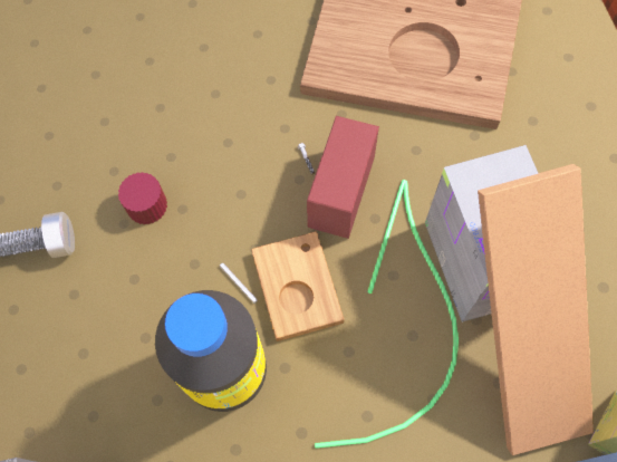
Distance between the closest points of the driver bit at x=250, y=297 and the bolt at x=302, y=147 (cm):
9.0 centimetres
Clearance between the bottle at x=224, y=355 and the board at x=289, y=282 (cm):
1.1 centimetres
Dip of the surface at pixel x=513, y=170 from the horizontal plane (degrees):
0 deg
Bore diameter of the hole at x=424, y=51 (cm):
5.1 centimetres
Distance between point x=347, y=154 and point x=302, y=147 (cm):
5.9 centimetres
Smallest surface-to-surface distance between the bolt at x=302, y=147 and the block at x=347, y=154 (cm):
0.7 centimetres
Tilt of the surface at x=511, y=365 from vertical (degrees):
45 deg
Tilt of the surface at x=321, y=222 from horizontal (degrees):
90 deg
